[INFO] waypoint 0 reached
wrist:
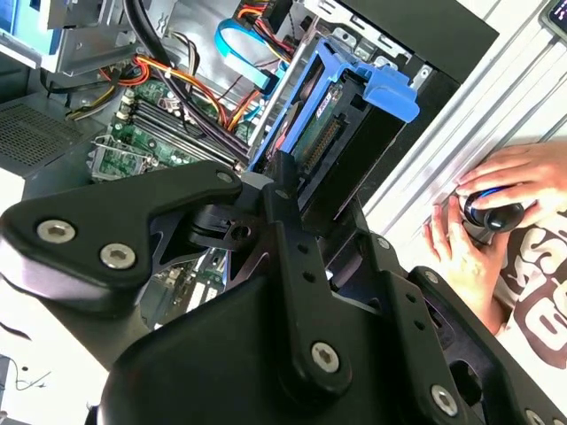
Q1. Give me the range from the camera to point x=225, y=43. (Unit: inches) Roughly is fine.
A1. 9 inches.

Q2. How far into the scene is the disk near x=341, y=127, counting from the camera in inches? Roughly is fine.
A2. 5 inches.

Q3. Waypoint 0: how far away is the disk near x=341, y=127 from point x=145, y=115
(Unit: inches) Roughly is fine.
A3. 14 inches.

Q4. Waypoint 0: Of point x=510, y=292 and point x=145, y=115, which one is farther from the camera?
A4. Point x=510, y=292.

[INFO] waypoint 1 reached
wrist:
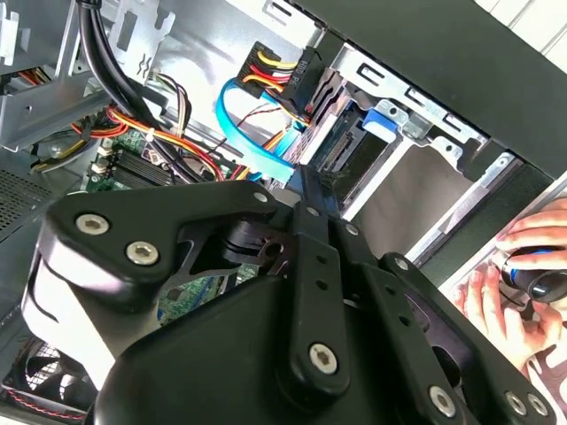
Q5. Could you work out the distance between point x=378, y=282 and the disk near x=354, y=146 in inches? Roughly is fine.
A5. 4 inches.

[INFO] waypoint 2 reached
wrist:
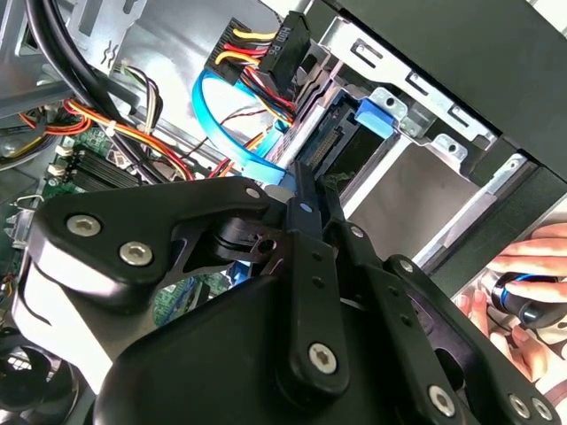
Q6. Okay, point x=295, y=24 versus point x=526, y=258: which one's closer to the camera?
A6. Point x=295, y=24.

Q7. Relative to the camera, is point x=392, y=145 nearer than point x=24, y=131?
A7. Yes.

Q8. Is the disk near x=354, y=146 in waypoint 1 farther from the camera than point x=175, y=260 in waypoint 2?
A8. Yes.

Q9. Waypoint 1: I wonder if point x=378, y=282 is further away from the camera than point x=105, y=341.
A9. Yes.

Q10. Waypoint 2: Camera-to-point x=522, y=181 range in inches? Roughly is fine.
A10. 6 inches.

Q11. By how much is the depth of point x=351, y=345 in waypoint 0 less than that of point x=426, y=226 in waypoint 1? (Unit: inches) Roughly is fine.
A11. 6 inches.

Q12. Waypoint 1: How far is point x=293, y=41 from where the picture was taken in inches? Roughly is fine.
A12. 6 inches.

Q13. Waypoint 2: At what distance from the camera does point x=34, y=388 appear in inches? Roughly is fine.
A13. 12 inches.

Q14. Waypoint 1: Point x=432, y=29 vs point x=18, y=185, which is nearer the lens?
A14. Point x=432, y=29.

